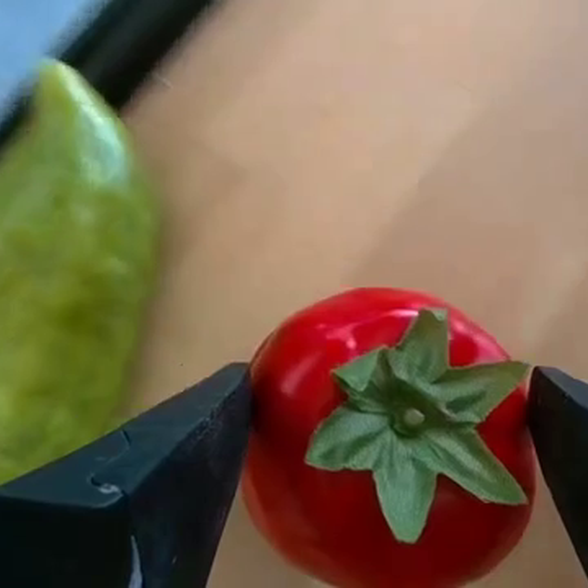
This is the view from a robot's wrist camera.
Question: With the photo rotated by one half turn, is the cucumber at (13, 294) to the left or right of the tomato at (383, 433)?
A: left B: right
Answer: B

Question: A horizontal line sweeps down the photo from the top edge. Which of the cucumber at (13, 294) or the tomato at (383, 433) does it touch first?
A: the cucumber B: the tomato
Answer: A

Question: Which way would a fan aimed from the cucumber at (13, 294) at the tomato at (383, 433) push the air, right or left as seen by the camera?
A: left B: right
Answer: B

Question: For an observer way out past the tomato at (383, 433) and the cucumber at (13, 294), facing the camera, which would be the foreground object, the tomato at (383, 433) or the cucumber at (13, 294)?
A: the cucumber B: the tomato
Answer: A

